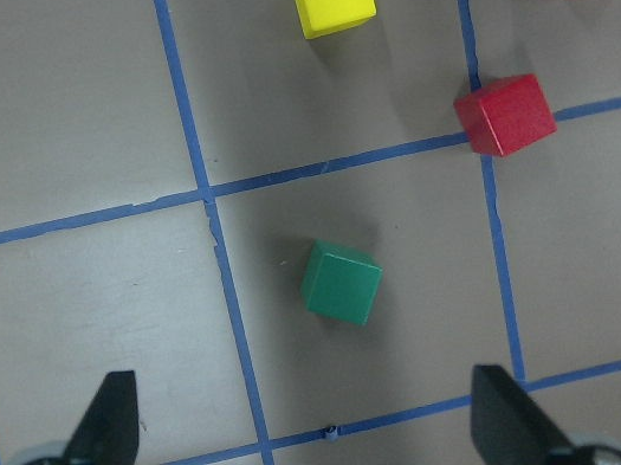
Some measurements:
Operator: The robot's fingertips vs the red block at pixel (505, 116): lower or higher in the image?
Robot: lower
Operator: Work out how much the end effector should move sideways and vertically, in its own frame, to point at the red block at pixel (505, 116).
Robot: right 177 millimeters, up 81 millimeters
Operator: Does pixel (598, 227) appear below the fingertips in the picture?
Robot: no
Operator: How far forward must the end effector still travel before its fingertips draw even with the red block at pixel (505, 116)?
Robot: approx. 268 millimeters
